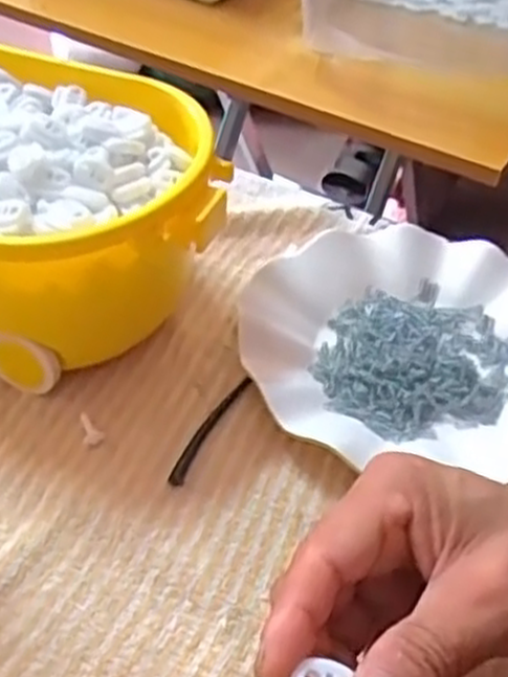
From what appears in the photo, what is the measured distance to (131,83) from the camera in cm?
44.9

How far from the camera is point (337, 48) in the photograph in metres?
0.71

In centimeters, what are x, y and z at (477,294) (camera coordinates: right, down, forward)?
(12.9, -2.6, 48.0)

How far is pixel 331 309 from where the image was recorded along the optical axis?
47.2 cm

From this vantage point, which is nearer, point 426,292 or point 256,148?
point 426,292

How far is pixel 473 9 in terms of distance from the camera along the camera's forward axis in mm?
801

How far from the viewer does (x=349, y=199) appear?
1.44 metres

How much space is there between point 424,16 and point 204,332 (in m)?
0.50

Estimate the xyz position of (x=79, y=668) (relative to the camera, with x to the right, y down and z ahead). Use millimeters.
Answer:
(-69, 129, 321)

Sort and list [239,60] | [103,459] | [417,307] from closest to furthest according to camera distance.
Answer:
1. [103,459]
2. [417,307]
3. [239,60]

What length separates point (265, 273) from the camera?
0.46 m

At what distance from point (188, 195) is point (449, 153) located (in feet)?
1.04

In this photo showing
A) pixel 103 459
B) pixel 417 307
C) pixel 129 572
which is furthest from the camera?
pixel 417 307

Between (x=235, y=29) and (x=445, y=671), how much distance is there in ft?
2.10

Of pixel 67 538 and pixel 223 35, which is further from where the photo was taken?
pixel 223 35

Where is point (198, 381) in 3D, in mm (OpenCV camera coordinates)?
(-29, 22, 428)

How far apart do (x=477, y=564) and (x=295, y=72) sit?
0.52m

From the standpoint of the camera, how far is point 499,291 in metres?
0.48

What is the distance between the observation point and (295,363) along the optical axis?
1.427 ft

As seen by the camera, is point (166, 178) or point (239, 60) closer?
point (166, 178)

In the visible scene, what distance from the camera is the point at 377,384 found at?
422mm

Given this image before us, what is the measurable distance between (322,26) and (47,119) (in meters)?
0.38

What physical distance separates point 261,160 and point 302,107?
0.60 m
